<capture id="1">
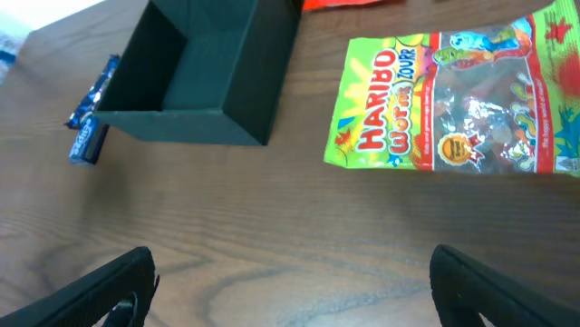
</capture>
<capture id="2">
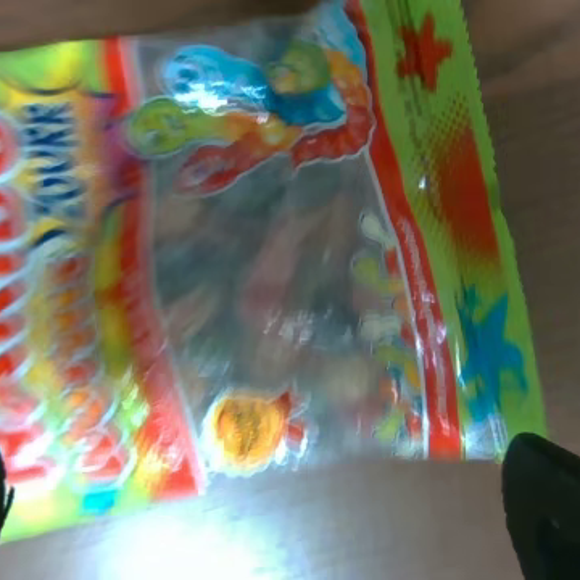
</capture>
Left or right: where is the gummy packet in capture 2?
left
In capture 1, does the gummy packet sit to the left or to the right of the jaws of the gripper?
right
